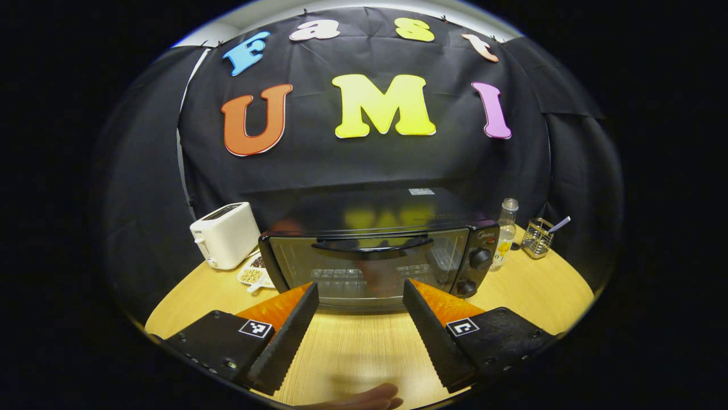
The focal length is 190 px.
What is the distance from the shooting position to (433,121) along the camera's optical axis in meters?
0.510

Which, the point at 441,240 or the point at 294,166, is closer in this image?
the point at 441,240

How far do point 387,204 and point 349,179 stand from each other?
0.972 feet

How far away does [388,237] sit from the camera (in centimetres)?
19.3

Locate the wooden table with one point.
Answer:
[352,353]

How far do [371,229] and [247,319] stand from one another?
16.0cm

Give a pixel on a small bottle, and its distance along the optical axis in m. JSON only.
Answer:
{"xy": [506, 230], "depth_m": 0.277}

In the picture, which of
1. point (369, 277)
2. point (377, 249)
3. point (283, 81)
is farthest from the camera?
point (283, 81)

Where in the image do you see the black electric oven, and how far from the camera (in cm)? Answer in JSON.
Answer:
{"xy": [375, 256], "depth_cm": 18.1}

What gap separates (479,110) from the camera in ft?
1.569

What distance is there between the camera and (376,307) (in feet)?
0.828

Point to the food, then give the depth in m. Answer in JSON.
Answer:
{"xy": [251, 275], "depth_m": 0.348}

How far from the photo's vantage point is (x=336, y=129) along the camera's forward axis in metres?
0.514

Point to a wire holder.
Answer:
[537, 238]

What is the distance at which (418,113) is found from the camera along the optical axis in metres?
0.505

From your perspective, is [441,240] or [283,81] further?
[283,81]

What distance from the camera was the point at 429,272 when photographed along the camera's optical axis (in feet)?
0.720

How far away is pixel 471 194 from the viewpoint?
0.576m

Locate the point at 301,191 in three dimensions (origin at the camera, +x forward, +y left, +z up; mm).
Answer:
(560, 194, 62)

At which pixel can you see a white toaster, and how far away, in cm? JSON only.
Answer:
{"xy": [224, 234], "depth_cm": 35.9}

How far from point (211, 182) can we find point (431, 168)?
81.5 centimetres

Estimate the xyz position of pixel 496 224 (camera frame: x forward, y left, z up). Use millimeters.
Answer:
(184, -170, -22)

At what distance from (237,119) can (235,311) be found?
0.670 metres
